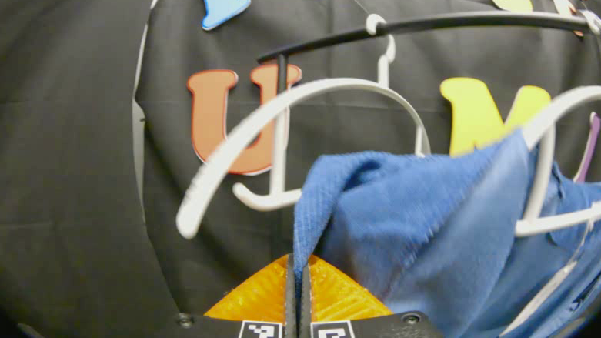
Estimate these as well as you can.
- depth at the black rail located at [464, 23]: 0.143 meters.
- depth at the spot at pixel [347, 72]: 0.496 meters.
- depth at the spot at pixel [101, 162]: 0.467 meters.
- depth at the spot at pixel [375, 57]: 0.479 meters.
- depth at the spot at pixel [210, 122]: 0.543 meters.
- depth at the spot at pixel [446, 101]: 0.453 meters.
